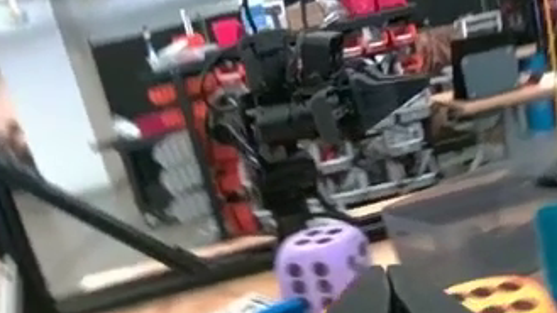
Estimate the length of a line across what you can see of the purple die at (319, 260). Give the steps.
Actual span ≈ 10.2 cm
Edges: (284, 298), (352, 226)
Apparent span = √((352 − 284)² + (298 − 226)²) = 99 px
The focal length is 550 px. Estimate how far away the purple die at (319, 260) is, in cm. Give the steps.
Depth = focal length × actual span ÷ apparent span = 550 × 10.2 ÷ 99 = 56.7 cm
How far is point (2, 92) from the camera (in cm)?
412.8
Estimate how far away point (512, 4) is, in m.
4.063
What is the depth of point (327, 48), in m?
0.597
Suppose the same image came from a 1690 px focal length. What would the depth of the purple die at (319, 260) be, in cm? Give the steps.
Depth = focal length × actual span ÷ apparent span = 1690 × 10.2 ÷ 99 = 174.1 cm
